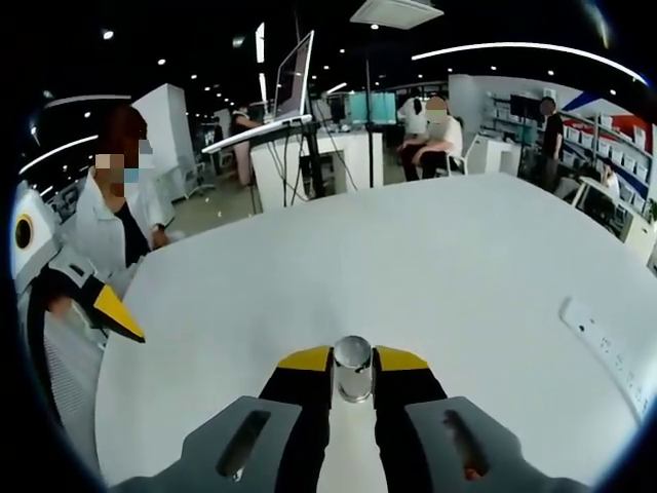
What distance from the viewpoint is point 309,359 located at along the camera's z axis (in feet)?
0.305

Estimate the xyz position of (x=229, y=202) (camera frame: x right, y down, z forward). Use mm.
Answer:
(-1669, -717, 2874)

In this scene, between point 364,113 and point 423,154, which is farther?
point 423,154

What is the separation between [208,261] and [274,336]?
192 millimetres

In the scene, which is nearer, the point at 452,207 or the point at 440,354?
the point at 440,354

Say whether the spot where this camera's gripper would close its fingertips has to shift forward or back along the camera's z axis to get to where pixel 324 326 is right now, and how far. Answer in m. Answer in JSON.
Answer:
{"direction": "forward", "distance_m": 0.067}

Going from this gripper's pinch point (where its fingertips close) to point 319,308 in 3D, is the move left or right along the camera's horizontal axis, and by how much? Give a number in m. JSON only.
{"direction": "left", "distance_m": 0.026}

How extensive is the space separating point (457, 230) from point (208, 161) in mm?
4938

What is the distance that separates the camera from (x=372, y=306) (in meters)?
0.208

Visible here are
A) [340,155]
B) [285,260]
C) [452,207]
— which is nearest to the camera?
[285,260]

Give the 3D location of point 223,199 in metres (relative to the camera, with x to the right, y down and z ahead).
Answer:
(-1.903, -0.824, 3.061)

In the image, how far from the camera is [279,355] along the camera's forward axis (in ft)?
0.549

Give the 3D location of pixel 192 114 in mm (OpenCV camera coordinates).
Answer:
(-3314, -3029, 3251)

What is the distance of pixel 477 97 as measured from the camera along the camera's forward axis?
11.507 feet

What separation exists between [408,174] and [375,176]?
21.83 inches

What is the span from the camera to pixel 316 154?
2.244 feet

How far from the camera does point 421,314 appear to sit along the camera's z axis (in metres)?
0.193

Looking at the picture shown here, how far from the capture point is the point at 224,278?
0.257 metres

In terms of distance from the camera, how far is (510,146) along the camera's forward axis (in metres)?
2.377

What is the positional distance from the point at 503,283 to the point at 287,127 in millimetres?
502

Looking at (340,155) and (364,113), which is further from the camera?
(340,155)

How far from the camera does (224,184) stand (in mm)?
3928

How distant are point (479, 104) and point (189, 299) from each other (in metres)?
6.106

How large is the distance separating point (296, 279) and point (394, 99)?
1692 mm

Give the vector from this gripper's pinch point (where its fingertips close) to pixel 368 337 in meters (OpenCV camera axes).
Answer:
(0.019, 0.013, 0.054)

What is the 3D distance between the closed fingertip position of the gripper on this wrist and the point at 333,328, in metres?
0.067

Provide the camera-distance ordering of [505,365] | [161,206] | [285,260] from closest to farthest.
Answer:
[505,365]
[285,260]
[161,206]
